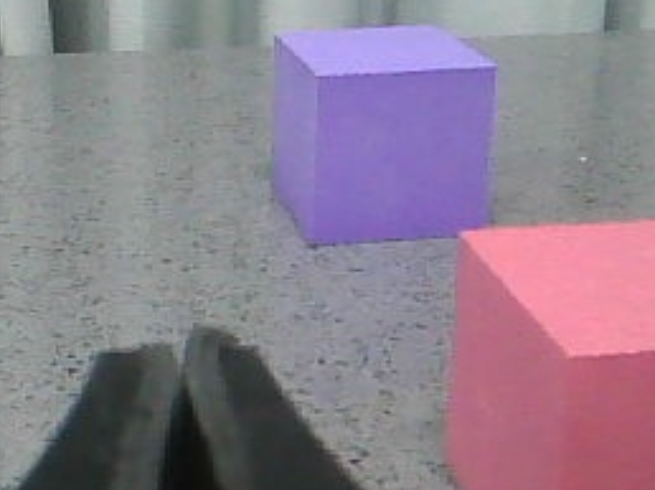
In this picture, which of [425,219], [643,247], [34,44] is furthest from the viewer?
[34,44]

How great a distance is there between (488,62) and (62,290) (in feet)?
0.513

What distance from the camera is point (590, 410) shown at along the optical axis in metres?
0.238

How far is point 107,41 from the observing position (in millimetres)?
665

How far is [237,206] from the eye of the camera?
1.474 ft

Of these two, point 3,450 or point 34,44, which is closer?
point 3,450

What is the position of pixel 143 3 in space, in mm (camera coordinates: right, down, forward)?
(-97, -127, 646)

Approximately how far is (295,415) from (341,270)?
297 mm

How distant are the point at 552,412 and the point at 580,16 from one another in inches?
19.61

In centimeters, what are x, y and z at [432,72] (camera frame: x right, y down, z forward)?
(3.4, -5.6, 40.4)

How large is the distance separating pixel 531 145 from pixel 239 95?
0.139m

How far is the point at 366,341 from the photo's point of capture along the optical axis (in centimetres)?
35.8

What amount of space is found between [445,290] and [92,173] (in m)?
0.156

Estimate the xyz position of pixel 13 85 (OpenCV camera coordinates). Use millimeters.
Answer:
(-150, -76, 583)

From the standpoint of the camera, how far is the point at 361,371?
1.120 ft

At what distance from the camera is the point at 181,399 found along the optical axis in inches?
4.40

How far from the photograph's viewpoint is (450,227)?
0.428m

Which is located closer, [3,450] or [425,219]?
[3,450]

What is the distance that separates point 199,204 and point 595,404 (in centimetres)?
23.7

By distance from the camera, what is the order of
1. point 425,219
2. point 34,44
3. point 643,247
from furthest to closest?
point 34,44 → point 425,219 → point 643,247

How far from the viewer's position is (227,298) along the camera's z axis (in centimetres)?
38.0

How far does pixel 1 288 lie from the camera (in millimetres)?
378
